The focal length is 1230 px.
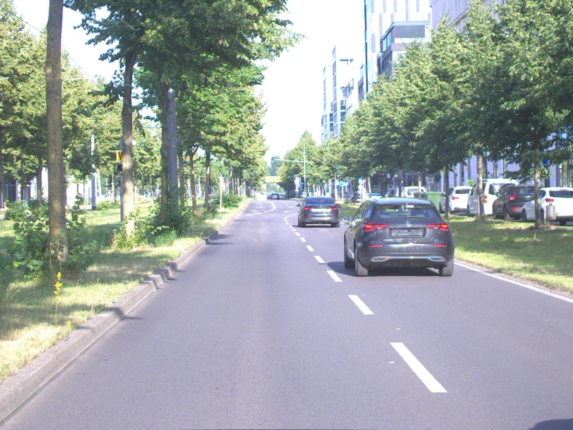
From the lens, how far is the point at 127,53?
92.7 feet

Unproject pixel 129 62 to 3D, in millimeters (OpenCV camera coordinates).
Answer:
(-3779, -3661, 29525)

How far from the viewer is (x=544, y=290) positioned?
62.7ft

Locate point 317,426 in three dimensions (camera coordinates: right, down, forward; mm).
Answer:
(205, 1368, 7988)

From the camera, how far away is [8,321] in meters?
13.2

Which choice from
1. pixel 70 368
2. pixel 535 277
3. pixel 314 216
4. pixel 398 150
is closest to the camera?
pixel 70 368

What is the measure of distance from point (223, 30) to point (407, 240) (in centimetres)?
774

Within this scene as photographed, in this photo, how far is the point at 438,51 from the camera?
58.2 metres

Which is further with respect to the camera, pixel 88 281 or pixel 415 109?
pixel 415 109

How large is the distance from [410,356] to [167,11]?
17.0 metres

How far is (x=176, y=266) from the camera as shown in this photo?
23.0m

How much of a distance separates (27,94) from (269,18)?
138 ft

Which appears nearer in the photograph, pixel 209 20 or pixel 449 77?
pixel 209 20

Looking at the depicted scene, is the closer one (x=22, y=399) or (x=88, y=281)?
(x=22, y=399)

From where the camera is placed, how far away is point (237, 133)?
5982cm

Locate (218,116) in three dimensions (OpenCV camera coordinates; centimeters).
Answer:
(-267, -388, 4850)

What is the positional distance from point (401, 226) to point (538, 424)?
43.2 feet

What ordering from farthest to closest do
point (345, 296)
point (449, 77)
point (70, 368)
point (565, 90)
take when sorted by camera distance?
1. point (449, 77)
2. point (565, 90)
3. point (345, 296)
4. point (70, 368)

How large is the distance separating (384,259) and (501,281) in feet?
6.68

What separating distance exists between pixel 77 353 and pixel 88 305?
375cm

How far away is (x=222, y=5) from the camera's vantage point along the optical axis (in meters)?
26.7

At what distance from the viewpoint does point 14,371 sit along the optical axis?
30.2ft

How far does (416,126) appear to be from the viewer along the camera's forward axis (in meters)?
57.3
